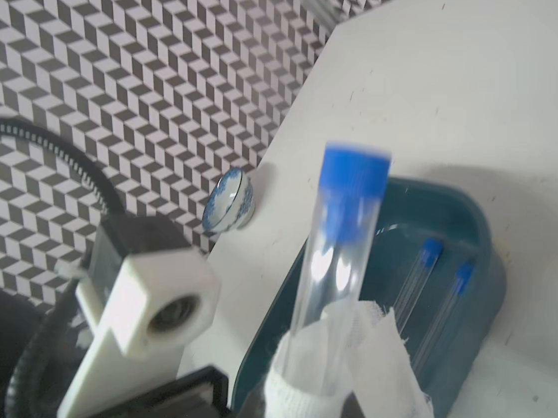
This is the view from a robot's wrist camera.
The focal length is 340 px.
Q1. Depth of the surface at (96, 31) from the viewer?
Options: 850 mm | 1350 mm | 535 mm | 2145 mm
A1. 535 mm

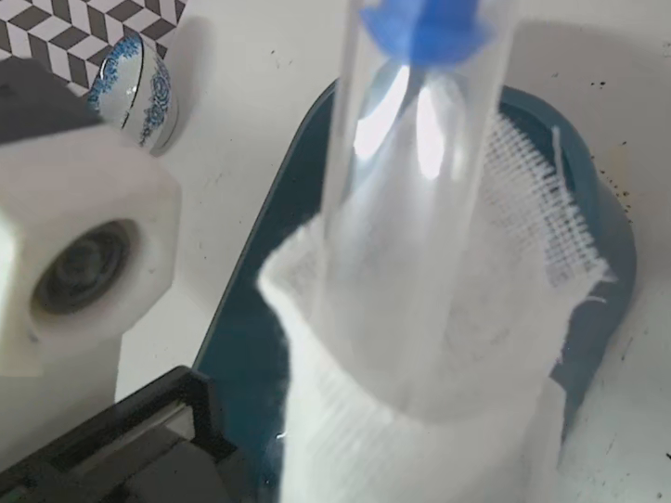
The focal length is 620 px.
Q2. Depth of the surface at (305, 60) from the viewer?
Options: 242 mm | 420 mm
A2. 420 mm

